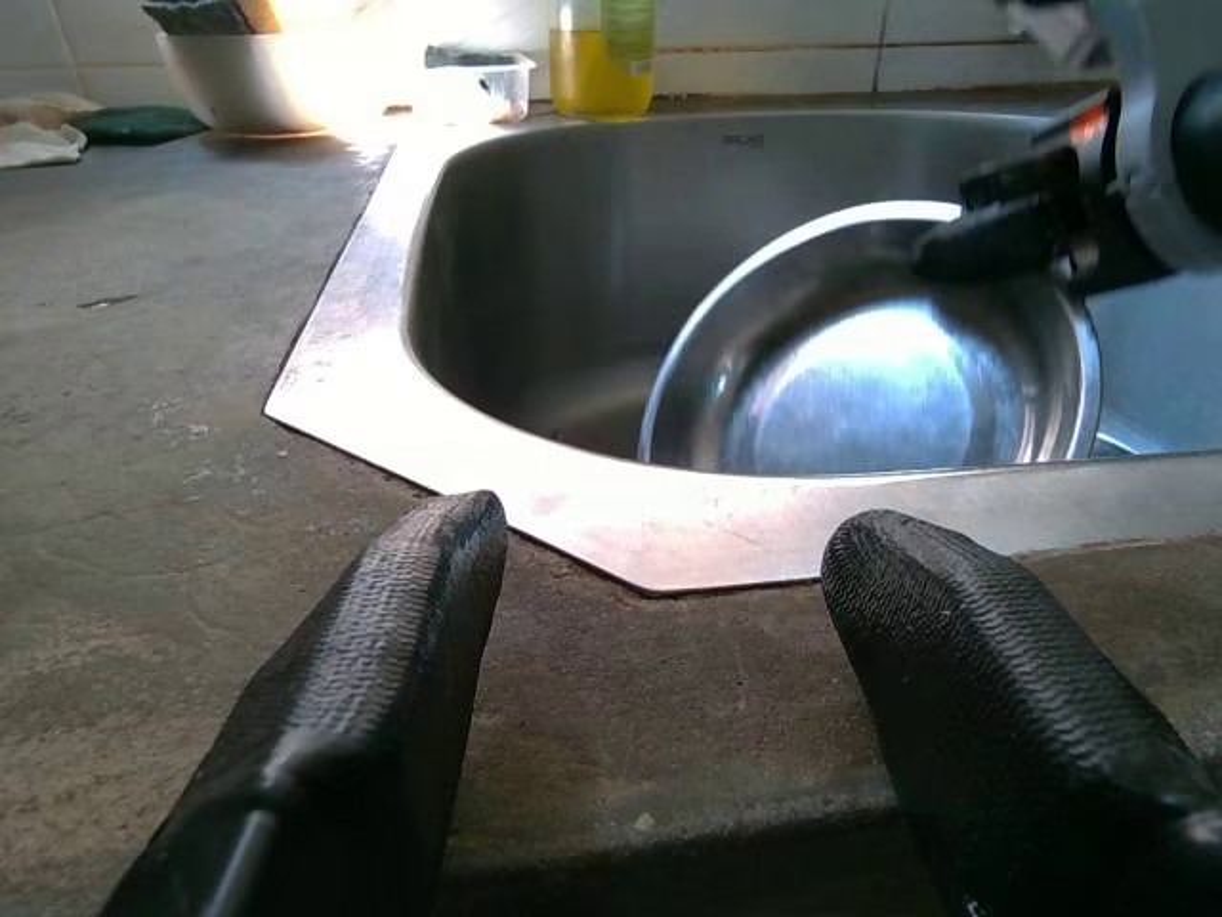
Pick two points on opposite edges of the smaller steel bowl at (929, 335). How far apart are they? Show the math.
Actual span ≈ 13.9 cm
Opposite edges: (675, 344), (1092, 330)
Apparent span = √((1092 - 675)² + (344 - 330)²) = 417 px
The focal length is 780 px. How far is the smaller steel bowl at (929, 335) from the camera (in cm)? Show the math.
Distance = focal length × actual span / apparent span = 780 × 13.9 / 417 = 26.0 cm
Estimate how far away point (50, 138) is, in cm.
45.8
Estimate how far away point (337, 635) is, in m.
0.07
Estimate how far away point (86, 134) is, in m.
0.47
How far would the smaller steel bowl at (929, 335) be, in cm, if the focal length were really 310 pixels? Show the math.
Distance = focal length × actual span / apparent span = 310 × 13.9 / 417 = 10.3 cm
